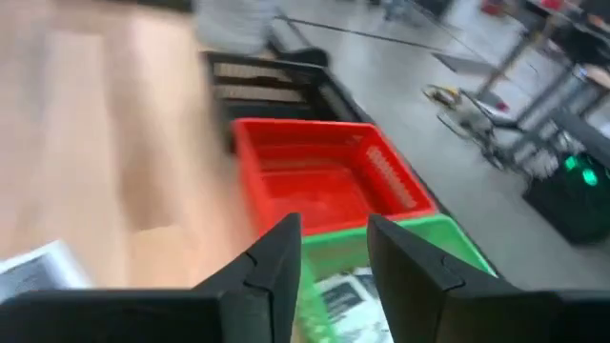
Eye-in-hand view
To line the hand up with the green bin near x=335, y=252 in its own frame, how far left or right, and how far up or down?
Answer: The gripper should go 1cm right and 7cm down.
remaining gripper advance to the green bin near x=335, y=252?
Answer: Around 9cm forward.
